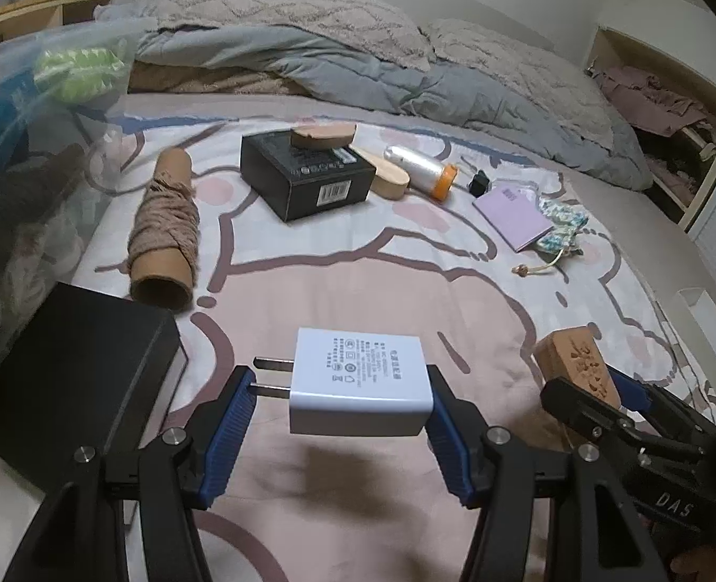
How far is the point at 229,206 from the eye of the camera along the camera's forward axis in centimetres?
28.5

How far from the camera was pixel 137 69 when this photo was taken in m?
0.457

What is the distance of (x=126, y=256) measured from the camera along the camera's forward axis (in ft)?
0.733

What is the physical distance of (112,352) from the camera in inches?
4.75

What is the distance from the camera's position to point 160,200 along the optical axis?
213mm

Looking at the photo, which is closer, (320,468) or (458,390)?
(320,468)

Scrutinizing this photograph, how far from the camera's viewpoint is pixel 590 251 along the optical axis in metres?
0.389

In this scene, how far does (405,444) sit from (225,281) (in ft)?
0.542

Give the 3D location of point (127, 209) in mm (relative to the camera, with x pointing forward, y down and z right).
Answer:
(265, -84, -235)

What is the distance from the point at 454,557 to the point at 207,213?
1.076 feet

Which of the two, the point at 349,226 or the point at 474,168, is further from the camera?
the point at 474,168

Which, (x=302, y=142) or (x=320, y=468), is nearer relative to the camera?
(x=320, y=468)

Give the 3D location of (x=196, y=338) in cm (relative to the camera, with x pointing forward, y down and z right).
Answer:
(18.8, 3.0, -10.2)

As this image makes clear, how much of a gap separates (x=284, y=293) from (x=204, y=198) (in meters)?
0.152

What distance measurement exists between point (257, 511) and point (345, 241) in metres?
0.219

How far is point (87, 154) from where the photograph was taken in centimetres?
20.7

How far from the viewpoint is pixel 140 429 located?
0.119 meters
